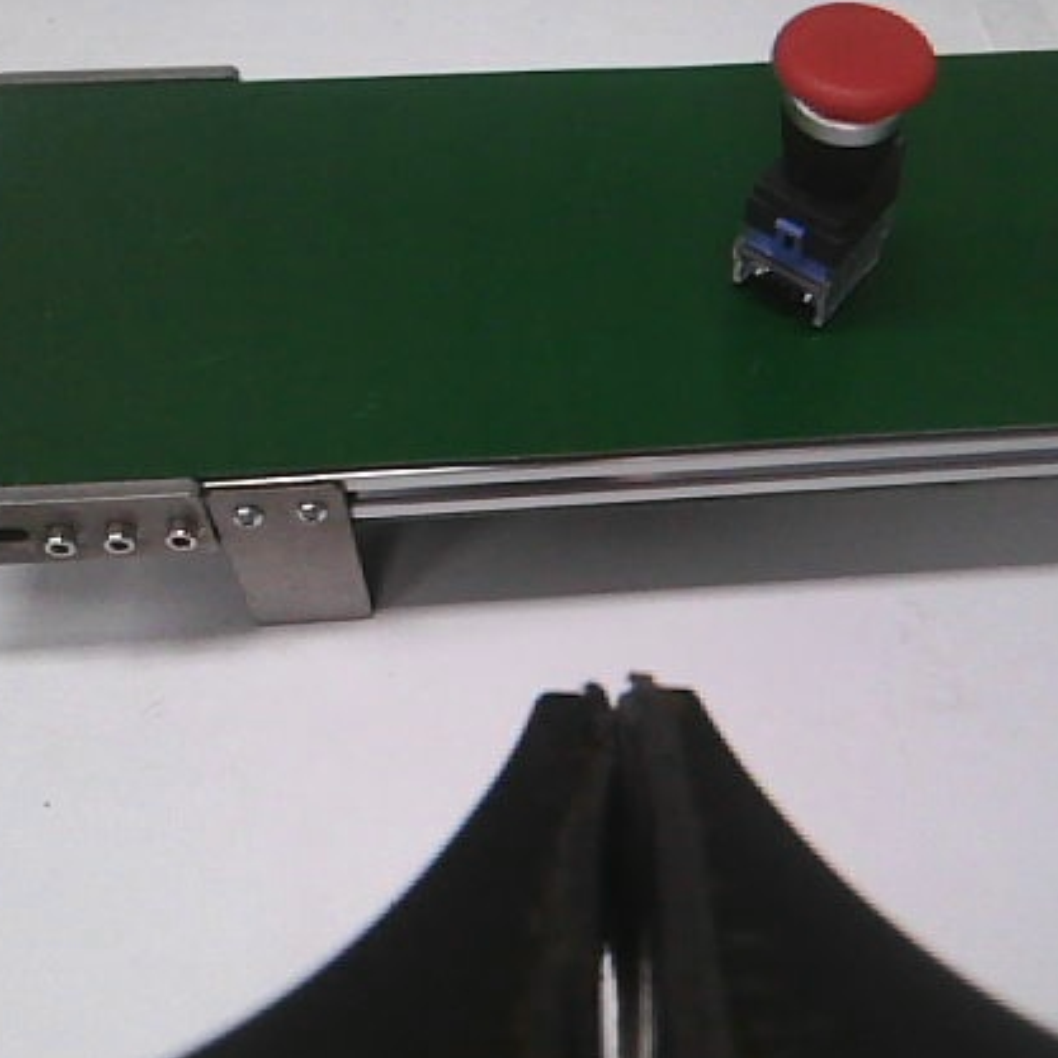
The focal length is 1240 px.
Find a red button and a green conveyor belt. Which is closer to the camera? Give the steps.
Red button: pixel (851, 59), depth ≈ 28.6 cm
Green conveyor belt: pixel (214, 277), depth ≈ 34.3 cm
Comparison: 28.6 < 34.3
Closer: red button
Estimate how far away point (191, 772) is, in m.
0.337
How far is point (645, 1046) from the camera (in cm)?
9.9
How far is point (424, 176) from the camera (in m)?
0.369
